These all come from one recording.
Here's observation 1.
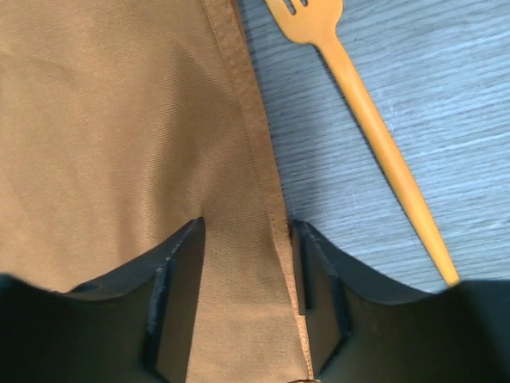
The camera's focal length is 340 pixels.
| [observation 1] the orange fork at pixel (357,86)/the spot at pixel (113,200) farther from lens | The spot at pixel (113,200) |
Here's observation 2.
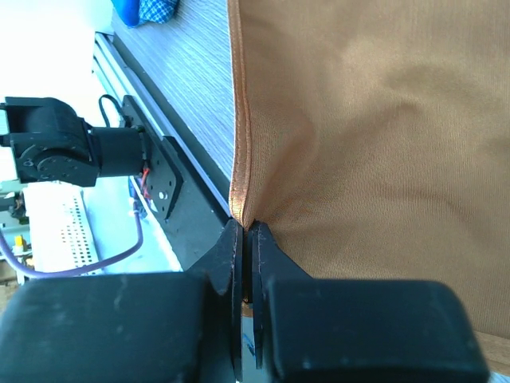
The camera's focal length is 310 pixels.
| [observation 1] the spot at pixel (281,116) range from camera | 134mm |
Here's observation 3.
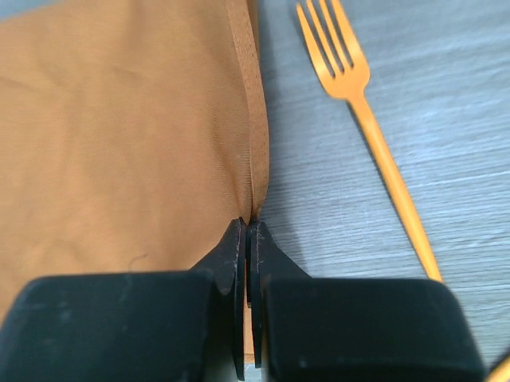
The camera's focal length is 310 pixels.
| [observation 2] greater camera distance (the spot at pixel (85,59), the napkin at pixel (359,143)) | The spot at pixel (85,59) |
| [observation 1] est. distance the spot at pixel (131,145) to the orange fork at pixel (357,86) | 95mm |
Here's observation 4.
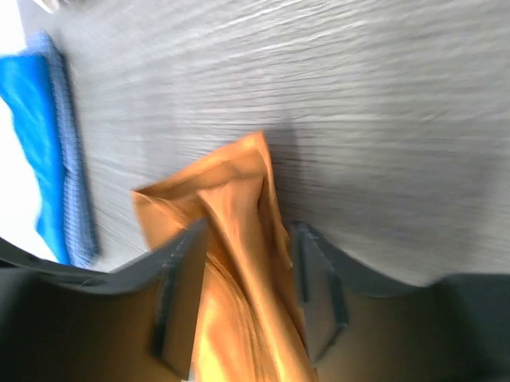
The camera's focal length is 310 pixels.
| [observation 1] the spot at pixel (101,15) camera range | 127mm |
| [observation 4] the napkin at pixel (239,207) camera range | 163mm |
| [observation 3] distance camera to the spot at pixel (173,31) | 152mm |
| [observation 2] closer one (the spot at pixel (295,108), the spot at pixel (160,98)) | The spot at pixel (295,108) |
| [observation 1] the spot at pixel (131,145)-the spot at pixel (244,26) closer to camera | The spot at pixel (244,26) |
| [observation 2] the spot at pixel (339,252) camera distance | 167mm |
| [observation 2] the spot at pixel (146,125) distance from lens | 401mm |
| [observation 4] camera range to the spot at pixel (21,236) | 627mm |
